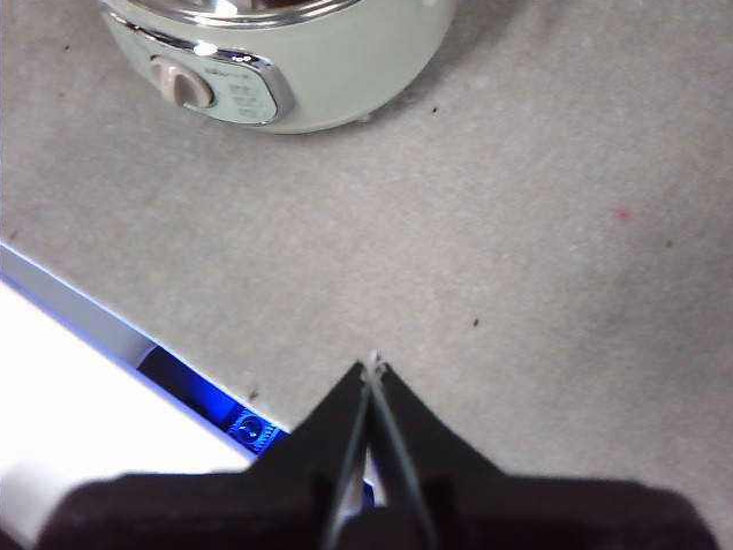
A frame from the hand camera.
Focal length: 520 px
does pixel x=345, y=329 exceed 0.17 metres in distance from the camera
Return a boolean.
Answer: true
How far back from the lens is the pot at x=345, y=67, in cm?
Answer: 31.7 centimetres
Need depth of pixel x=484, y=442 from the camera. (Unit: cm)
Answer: 35.0 centimetres
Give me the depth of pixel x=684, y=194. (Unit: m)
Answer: 0.375 metres
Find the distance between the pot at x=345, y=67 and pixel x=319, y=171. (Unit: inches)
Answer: 3.7 inches
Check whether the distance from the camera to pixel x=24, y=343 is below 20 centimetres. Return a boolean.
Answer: false
